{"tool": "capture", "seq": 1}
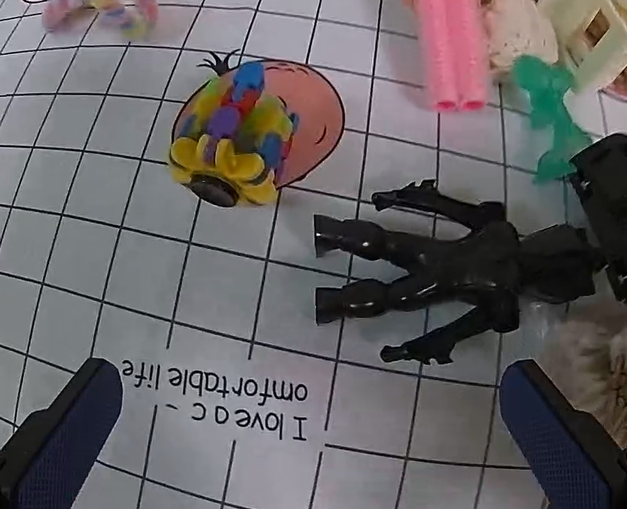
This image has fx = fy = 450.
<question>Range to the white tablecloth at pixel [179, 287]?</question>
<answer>Roughly 15.5 centimeters</answer>
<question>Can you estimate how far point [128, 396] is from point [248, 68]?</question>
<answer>Roughly 12.0 centimeters</answer>
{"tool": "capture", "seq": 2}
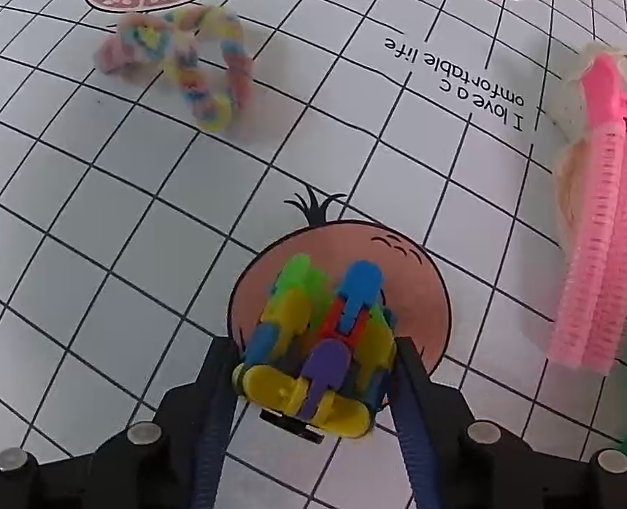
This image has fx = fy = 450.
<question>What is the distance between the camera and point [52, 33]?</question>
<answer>Roughly 16.2 centimeters</answer>
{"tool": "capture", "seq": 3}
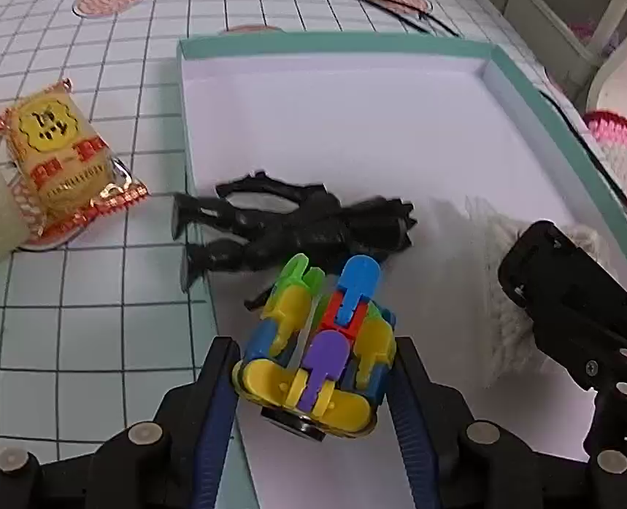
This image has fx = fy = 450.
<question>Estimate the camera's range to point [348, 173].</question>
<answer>Roughly 23.3 centimeters</answer>
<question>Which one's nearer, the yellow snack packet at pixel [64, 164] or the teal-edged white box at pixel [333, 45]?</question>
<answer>The yellow snack packet</answer>
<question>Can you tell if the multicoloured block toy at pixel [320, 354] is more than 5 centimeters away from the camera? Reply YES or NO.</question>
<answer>YES</answer>
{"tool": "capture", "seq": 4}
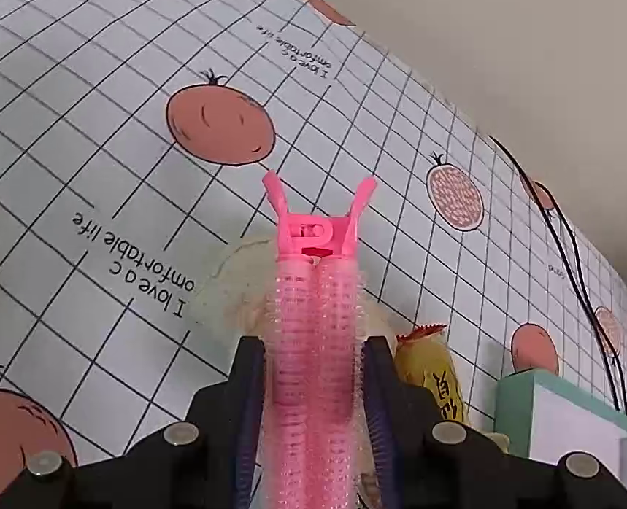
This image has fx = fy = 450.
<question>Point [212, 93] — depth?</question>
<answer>Roughly 26.0 centimeters</answer>
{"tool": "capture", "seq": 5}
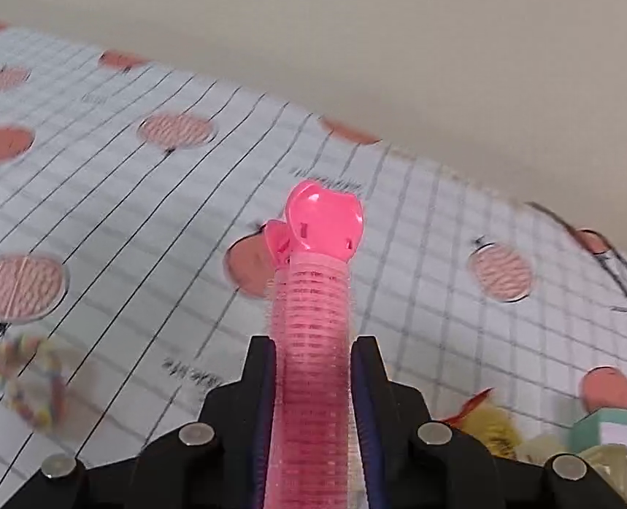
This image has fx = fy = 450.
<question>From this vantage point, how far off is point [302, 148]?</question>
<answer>Roughly 42.1 centimeters</answer>
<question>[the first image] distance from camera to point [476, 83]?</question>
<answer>Roughly 15.3 centimeters</answer>
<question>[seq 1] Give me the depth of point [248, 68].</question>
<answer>Roughly 13.9 centimeters</answer>
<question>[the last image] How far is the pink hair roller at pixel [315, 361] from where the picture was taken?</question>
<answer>Roughly 12.3 centimeters</answer>
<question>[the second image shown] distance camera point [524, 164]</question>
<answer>Roughly 16.2 centimeters</answer>
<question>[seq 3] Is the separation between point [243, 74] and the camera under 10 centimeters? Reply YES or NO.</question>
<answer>NO</answer>
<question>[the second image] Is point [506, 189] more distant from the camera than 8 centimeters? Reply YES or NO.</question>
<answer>YES</answer>
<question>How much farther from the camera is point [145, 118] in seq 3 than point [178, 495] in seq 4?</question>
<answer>16.9 centimeters</answer>
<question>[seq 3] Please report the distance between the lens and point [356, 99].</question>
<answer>Roughly 26.7 centimeters</answer>
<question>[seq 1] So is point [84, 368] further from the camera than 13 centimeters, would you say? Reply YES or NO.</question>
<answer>NO</answer>
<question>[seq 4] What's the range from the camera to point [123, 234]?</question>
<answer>Roughly 19.6 centimeters</answer>
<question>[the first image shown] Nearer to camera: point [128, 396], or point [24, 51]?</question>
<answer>Point [128, 396]</answer>
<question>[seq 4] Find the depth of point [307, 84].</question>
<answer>Roughly 31.1 centimeters</answer>
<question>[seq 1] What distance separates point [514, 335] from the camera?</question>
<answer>Roughly 15.1 centimeters</answer>
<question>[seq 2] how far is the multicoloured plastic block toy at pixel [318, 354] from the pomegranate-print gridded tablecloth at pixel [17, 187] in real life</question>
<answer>Roughly 12.7 centimeters</answer>
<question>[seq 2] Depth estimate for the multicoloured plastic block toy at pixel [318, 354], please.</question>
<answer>Roughly 9.7 centimeters</answer>
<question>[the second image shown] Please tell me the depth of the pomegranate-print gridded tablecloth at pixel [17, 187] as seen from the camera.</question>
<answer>Roughly 13.9 centimeters</answer>
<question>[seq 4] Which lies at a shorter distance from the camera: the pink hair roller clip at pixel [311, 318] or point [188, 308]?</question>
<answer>The pink hair roller clip at pixel [311, 318]</answer>
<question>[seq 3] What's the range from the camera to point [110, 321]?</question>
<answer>Roughly 17.4 centimeters</answer>
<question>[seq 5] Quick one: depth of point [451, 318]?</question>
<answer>Roughly 31.9 centimeters</answer>
